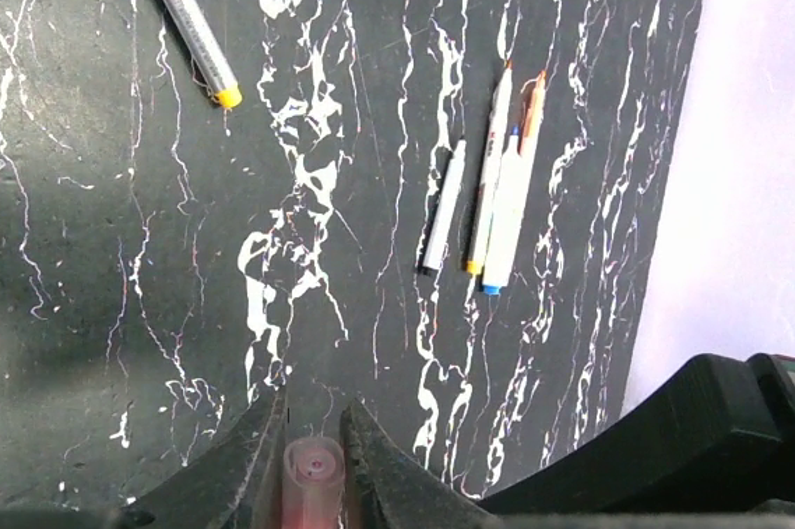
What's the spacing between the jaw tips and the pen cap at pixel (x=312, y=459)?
1.0 in

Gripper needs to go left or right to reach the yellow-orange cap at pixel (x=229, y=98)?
left

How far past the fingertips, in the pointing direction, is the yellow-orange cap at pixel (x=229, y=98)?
5.8 in

